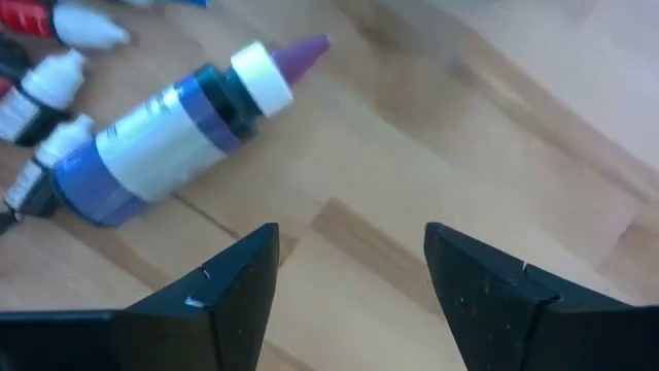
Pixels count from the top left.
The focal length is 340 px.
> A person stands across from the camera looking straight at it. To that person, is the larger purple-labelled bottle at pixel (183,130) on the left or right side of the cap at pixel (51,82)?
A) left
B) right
A
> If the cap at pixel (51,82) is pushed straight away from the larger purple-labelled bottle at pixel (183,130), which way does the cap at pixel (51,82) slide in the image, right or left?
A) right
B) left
B
